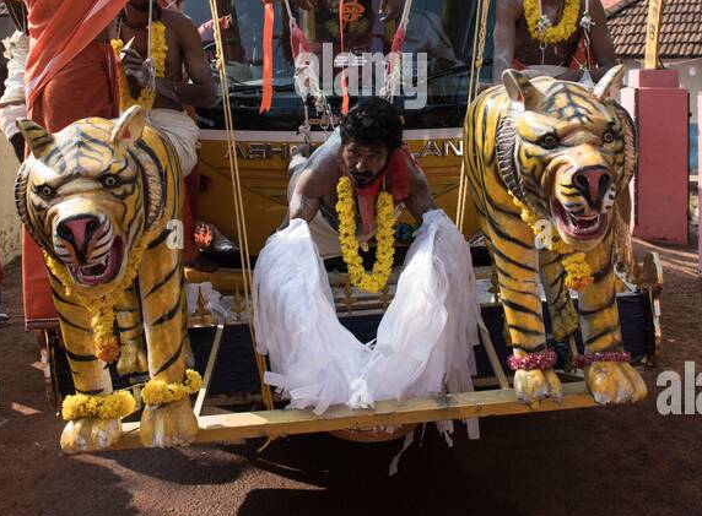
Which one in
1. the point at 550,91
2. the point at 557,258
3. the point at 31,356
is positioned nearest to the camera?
the point at 550,91

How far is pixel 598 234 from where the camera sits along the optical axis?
127 inches

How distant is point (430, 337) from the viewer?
132 inches

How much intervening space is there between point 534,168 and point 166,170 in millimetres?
1342

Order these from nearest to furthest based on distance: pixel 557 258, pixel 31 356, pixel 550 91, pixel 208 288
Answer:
pixel 550 91
pixel 557 258
pixel 208 288
pixel 31 356

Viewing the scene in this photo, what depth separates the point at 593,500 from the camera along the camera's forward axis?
4.92 meters

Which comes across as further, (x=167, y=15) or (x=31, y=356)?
(x=31, y=356)

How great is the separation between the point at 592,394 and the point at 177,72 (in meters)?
2.37

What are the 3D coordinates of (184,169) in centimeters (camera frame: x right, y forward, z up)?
(-77, 445, 41)

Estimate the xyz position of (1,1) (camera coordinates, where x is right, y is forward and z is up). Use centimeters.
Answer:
(-207, 558, 152)

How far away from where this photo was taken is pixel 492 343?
13.3 ft

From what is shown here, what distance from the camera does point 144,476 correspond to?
5.41 m

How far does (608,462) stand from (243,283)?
2262 mm

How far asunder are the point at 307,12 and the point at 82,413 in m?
2.69

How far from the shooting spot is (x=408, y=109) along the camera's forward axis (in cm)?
500

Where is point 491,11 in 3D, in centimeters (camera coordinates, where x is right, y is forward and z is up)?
(84, 561, 147)

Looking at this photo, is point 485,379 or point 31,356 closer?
point 485,379

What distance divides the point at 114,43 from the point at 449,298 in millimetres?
1975

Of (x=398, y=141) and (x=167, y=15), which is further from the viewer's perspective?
(x=167, y=15)

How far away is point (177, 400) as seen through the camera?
349cm

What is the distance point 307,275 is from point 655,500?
2.43 m

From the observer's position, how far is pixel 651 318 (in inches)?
176

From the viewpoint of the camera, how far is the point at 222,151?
4973 mm
